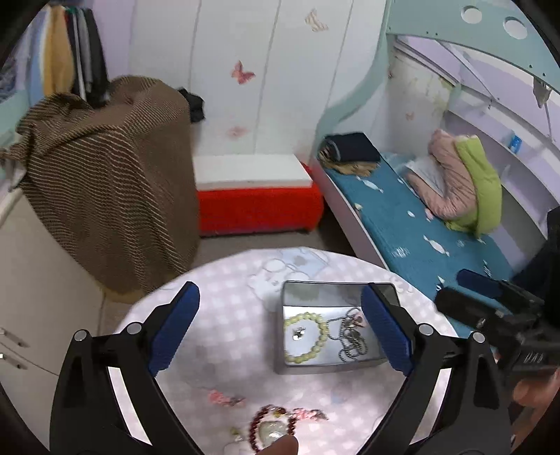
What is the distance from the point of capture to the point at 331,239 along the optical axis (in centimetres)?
137.3

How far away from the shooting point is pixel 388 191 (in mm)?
1110

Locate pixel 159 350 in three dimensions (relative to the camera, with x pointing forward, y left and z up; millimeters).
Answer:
(64, 48, -50)

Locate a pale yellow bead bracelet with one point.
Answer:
[305,336]

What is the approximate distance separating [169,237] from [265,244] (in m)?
0.762

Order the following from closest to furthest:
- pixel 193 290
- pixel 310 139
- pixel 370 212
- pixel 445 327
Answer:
pixel 193 290 < pixel 445 327 < pixel 370 212 < pixel 310 139

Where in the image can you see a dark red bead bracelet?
[271, 428]

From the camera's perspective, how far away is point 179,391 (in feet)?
0.549

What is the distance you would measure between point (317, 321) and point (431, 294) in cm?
66.5

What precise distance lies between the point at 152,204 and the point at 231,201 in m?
0.584

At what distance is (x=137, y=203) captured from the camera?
0.443 meters

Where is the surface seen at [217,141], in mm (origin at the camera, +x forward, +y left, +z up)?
(1150, 367, 490)

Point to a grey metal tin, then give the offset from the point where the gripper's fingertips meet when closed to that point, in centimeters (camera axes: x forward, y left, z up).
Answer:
(333, 368), offset (4.9, -5.4, -11.1)

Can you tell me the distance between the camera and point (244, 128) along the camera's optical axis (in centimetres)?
114.0

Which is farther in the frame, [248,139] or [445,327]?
[248,139]

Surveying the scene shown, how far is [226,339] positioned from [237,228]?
3.174 ft

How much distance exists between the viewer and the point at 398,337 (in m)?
0.069

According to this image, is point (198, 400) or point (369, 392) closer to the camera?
point (198, 400)

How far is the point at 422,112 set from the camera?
1.234m

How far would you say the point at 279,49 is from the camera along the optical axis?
845 millimetres
